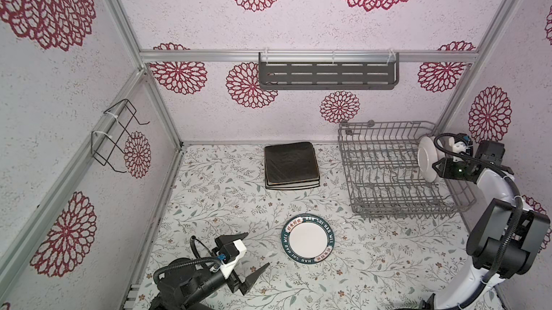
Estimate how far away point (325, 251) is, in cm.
88.6
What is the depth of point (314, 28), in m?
0.893
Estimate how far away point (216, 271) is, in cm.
57.2
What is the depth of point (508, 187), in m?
0.588
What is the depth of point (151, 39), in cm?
90.8
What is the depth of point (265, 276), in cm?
85.6
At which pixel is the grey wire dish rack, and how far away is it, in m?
(381, 160), 1.180 m
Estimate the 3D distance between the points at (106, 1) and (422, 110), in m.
1.188
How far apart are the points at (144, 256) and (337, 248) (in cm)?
65.8
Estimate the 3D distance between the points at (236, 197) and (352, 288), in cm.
52.8
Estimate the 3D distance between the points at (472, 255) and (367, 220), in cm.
43.7
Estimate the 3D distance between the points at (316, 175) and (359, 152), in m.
0.269
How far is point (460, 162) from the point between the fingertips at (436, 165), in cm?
11.8
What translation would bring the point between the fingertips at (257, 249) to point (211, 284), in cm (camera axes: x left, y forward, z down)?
8.7, -9.4, 4.8
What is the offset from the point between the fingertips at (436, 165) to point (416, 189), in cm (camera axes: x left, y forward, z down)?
2.0, 11.6, 9.4
